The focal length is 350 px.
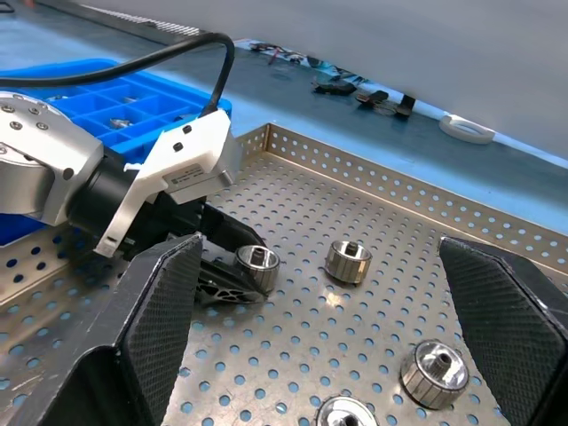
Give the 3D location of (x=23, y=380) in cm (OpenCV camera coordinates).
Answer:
(-14.5, 9.5, 19.7)

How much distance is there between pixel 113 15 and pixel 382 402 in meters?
1.105

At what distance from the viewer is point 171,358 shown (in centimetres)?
7.6

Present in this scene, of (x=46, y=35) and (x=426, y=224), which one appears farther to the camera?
(x=46, y=35)

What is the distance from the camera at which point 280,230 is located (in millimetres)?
340

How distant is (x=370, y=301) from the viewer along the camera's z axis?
0.932ft

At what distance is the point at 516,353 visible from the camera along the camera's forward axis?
6.8cm

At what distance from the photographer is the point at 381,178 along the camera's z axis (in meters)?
0.408

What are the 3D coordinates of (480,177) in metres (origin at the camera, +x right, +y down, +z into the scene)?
(0.297, -0.052, 0.509)

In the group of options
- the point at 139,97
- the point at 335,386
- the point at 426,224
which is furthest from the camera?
the point at 139,97

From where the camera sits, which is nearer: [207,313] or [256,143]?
[207,313]

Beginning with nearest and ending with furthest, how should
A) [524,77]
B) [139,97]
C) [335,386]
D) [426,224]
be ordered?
[335,386] → [426,224] → [139,97] → [524,77]

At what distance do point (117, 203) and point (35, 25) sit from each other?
0.931 m

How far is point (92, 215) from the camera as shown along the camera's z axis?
197 millimetres

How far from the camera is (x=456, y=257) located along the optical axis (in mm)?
93

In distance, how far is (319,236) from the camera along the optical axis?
34.2 cm

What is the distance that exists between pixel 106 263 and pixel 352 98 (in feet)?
2.033

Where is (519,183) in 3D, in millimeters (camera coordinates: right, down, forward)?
(356, -43, 511)

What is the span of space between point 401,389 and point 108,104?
438 millimetres

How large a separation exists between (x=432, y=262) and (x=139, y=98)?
0.417 m

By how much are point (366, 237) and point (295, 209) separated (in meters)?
0.079

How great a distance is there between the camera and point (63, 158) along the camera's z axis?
18.1cm

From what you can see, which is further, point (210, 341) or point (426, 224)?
point (426, 224)
